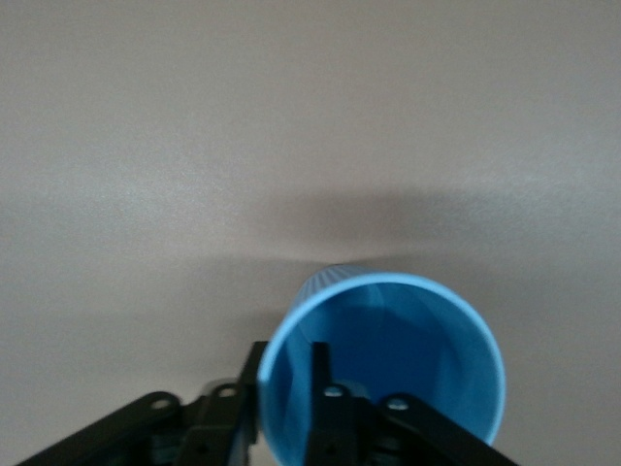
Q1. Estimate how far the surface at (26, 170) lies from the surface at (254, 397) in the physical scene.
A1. About 7.5 inches.

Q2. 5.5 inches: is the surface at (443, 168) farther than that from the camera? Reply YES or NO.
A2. YES.

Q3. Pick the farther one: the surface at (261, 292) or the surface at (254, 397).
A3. The surface at (261, 292).

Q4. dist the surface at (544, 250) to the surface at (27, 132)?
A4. About 12.2 inches.

